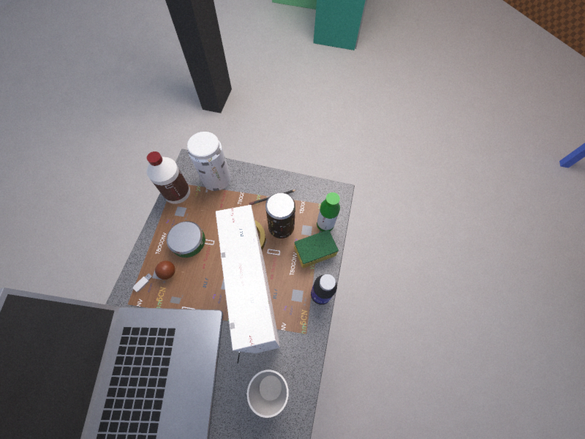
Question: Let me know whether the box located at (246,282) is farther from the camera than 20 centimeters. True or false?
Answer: true

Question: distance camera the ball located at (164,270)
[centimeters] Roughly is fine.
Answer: roughly 67 centimeters

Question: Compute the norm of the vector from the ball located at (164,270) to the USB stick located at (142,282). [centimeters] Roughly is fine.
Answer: roughly 7 centimeters

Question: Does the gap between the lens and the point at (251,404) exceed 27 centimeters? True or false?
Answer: true

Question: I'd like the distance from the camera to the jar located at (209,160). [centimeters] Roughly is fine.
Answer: roughly 68 centimeters

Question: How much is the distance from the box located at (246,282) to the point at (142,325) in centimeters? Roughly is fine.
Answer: roughly 39 centimeters

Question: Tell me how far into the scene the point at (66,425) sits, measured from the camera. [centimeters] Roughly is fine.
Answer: roughly 53 centimeters

